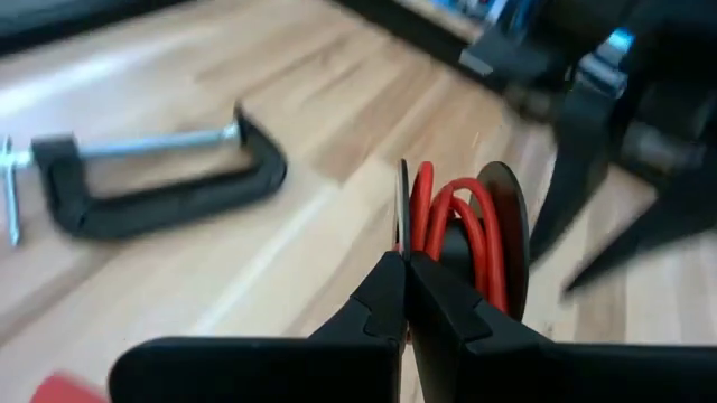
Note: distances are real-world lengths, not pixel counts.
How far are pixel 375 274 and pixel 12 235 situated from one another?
23.7 cm

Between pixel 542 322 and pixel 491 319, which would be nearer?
pixel 491 319

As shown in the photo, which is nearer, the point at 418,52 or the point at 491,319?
the point at 491,319

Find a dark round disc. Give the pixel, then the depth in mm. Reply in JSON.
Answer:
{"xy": [510, 230], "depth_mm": 114}

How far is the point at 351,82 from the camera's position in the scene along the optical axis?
404 mm

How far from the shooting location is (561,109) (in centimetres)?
17.4

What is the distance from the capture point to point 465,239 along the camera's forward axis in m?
0.117

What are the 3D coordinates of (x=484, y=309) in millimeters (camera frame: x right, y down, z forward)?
(23, 19, 67)

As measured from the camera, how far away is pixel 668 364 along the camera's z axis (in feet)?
0.110

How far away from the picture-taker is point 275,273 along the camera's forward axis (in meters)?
0.242

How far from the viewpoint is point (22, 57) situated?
0.955ft

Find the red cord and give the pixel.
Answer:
[475,239]

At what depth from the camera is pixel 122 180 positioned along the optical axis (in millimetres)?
250

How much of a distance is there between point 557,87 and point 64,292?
29.2cm

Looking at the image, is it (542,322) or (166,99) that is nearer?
(542,322)

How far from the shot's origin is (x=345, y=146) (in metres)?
0.338

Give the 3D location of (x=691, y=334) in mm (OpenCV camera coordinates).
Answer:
(290, 114, 316)

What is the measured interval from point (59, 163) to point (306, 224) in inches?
6.34

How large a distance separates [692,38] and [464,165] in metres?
0.240
